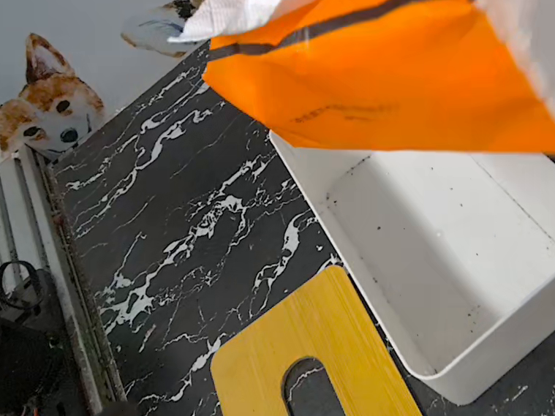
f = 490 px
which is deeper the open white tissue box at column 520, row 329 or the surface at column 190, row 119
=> surface at column 190, row 119
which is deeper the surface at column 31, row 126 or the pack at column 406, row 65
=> surface at column 31, row 126
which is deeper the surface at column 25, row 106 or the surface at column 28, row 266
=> surface at column 25, row 106
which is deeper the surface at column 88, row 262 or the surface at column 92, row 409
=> surface at column 88, row 262
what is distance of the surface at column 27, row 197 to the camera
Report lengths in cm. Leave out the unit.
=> 65.1
